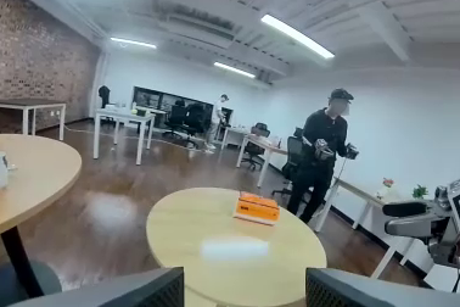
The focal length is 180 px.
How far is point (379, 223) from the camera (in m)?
2.29
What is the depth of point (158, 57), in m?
4.51
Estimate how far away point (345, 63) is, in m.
3.04
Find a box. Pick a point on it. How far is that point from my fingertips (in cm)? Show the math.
Where the fingertips would meet: pixel (258, 263), depth ≈ 11.0 cm
Box: pixel (257, 207), depth ≈ 61.5 cm
Ahead = object depth - fingertip depth = 61.5 - 11.0 = 50.5 cm
Right of the fingertips ≈ 3.0 cm
Down from the fingertips ≈ 4.5 cm
Straight-line distance = sqrt(ahead^2 + right^2 + down^2) = sqrt(50.5^2 + 3.0^2 + 4.5^2) = 50.8 cm
